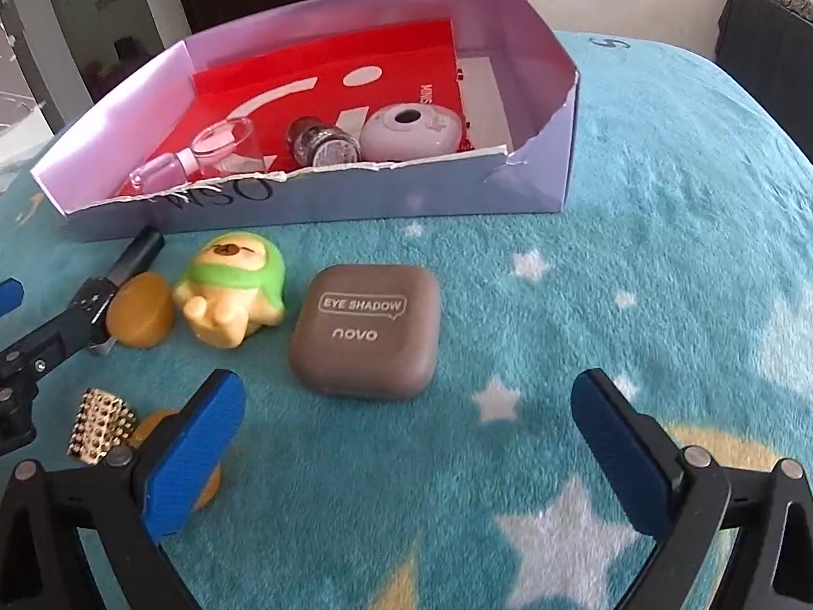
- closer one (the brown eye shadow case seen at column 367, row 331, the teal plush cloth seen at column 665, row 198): the brown eye shadow case
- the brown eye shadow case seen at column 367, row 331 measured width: 4.8cm
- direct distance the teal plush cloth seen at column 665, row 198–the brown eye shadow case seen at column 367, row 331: 15.8cm
